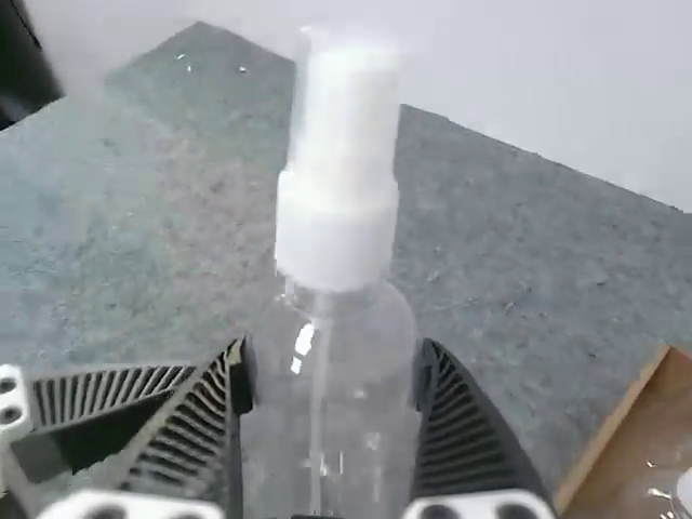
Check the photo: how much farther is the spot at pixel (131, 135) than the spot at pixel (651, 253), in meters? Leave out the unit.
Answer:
0.083
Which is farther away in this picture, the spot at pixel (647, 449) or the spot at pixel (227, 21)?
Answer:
spot at pixel (227, 21)
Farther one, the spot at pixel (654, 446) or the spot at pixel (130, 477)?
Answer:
spot at pixel (654, 446)
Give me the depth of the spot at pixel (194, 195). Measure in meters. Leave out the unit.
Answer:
0.444
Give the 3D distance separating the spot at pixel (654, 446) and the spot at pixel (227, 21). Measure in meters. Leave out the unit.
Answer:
0.604
